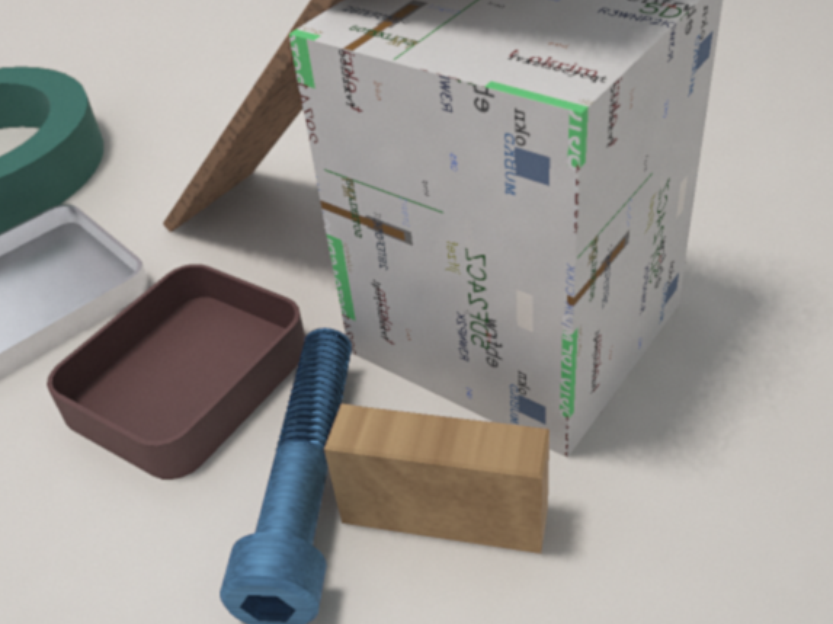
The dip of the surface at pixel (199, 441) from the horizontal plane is 90 degrees.
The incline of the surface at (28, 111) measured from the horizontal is 90 degrees.
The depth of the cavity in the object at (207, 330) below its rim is 0.015 m.
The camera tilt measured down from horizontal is 43 degrees.
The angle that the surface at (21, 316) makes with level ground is 0 degrees.
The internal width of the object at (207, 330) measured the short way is 0.054 m.
